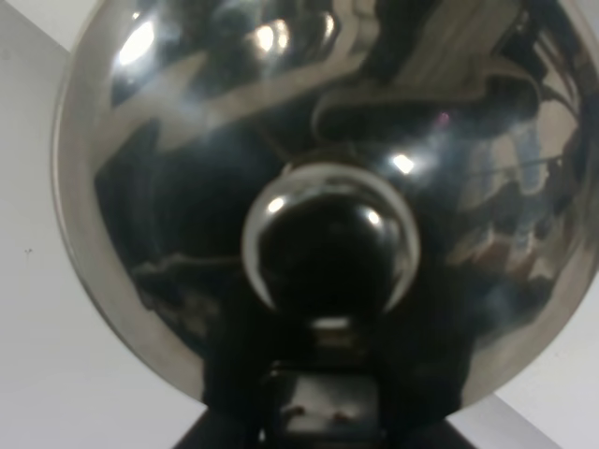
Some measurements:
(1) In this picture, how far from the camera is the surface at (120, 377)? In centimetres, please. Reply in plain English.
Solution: The surface at (120, 377) sits 50.4 centimetres from the camera.
